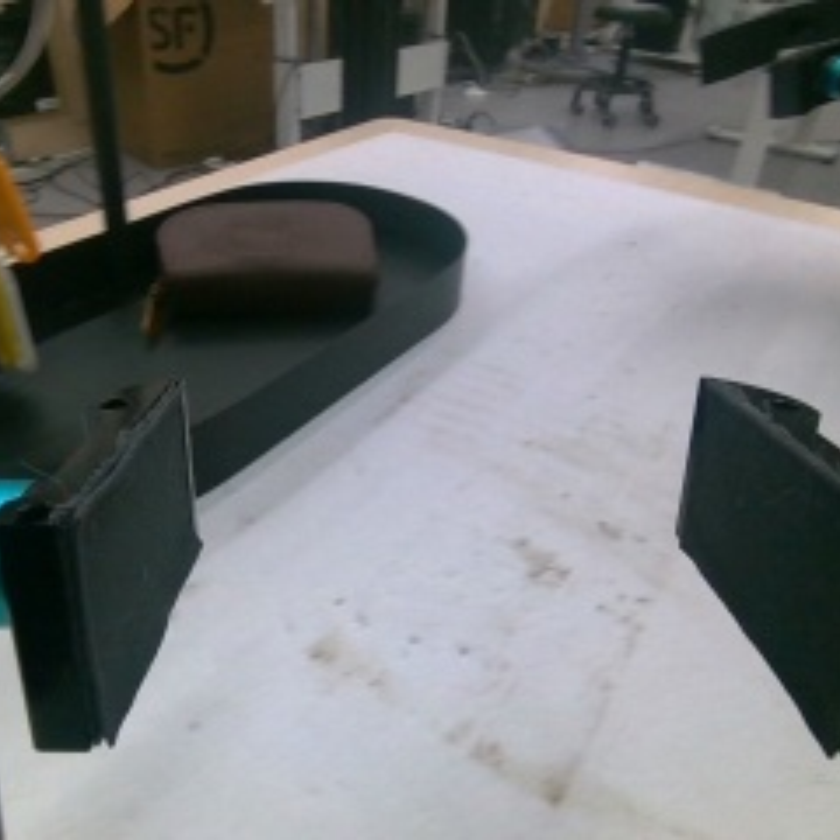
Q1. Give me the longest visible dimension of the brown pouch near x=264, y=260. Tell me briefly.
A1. Around 0.103 m long.

